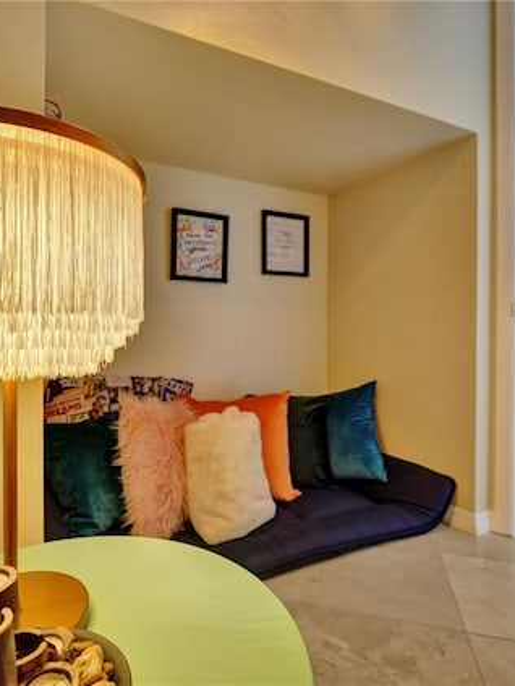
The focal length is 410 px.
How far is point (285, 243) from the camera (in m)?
2.338
